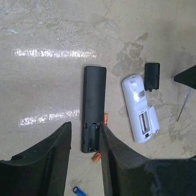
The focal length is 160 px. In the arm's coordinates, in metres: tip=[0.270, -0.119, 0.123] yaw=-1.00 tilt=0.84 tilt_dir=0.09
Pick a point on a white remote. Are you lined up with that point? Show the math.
White remote: pixel (137, 102)
Spot straight below the gripper: (54, 107)
Error right in the picture ≈ 0.152 m
Error up in the picture ≈ 0.001 m
Picture right, in the arm's axes = (cos(yaw), sin(yaw)) = (cos(-1.00), sin(-1.00)) = (0.540, -0.841)
Picture up, in the arm's axes = (-sin(yaw), cos(yaw)) = (0.841, 0.540)
Move = error right · picture right + error up · picture up = 0.152 · (0.540, -0.841) + 0.001 · (0.841, 0.540) = (0.083, -0.127) m
New position = tip + move = (0.270, -0.119) + (0.083, -0.127) = (0.353, -0.246) m
Distance to move = √(0.083² + (-0.127)²) = 0.152 m
Lined up (within 0.02 m)? 0.152 ≥ 0.02, so no
